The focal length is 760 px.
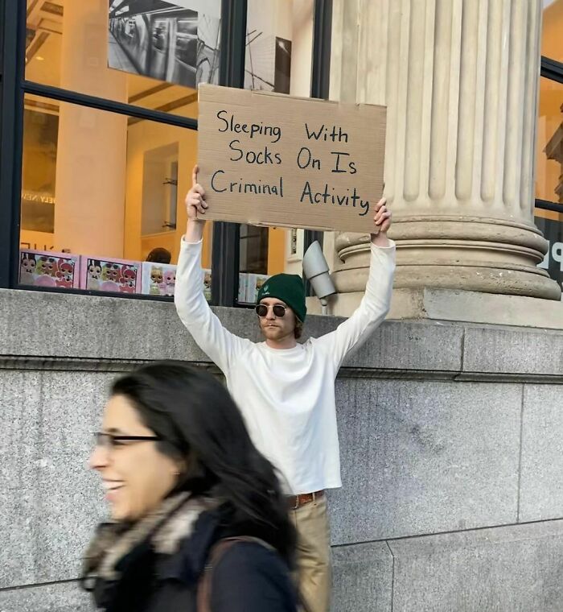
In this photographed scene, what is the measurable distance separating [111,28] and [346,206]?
2581mm

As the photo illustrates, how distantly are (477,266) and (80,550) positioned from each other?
3298 millimetres

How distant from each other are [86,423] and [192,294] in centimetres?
91

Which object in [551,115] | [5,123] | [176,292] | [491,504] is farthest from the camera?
[551,115]

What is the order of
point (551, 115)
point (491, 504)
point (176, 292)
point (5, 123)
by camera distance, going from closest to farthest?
point (176, 292)
point (5, 123)
point (491, 504)
point (551, 115)

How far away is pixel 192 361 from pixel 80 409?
65cm

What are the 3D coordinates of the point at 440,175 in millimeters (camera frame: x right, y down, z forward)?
(1160, -949, 5539)

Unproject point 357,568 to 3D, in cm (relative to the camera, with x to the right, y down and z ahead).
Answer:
(45, 155, 449)

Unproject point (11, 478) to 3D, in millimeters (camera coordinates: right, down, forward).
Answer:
(-1249, 798, 3510)

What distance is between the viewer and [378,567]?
4594 mm

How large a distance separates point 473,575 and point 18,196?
3764 millimetres

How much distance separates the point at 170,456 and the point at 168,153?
4.26 metres

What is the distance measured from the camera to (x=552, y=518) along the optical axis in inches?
222

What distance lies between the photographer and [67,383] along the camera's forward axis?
12.1ft

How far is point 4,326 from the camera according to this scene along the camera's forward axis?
3.50m

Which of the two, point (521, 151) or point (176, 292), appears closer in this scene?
point (176, 292)

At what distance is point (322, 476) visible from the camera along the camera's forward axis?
3.52 metres

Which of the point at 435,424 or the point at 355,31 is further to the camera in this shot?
the point at 355,31

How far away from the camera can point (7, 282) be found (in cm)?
433

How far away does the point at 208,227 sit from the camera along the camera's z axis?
550 centimetres

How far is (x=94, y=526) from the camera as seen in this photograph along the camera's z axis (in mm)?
3713

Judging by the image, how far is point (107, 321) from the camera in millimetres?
3785

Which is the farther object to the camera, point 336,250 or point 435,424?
point 336,250
